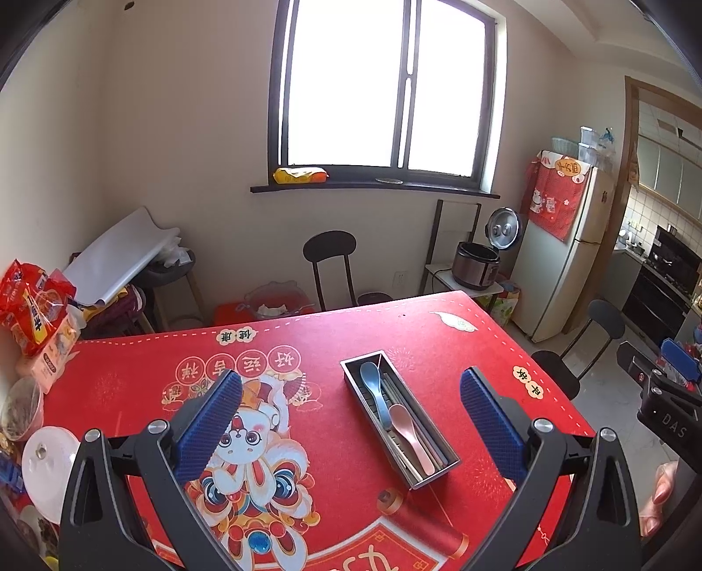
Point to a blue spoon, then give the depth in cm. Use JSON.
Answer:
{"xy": [373, 389], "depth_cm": 49.3}

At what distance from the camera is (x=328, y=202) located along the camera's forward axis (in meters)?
1.281

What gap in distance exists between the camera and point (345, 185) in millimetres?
1241

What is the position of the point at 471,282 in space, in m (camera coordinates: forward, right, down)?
(1.429, 0.701, -0.056)

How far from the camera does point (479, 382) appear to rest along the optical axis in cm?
9.7

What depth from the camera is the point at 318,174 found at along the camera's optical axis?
1178 mm

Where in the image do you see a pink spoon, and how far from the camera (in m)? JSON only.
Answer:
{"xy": [408, 428], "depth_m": 0.429}

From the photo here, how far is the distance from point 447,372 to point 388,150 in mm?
1263

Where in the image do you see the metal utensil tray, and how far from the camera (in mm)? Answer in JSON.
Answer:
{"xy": [439, 472], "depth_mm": 328}

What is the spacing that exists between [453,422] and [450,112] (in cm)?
168.9

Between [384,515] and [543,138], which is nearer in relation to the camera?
[384,515]

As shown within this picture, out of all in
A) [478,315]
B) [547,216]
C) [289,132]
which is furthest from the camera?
[547,216]

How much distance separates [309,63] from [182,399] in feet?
4.683

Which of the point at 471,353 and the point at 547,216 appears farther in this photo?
the point at 547,216

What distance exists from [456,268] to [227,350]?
1.317 metres

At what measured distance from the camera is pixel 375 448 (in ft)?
1.342

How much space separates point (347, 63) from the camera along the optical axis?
1008 mm

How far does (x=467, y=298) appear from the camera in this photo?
82.0 centimetres

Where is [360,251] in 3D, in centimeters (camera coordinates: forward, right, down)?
(149.4, 6.7, -22.5)

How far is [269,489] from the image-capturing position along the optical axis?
327mm
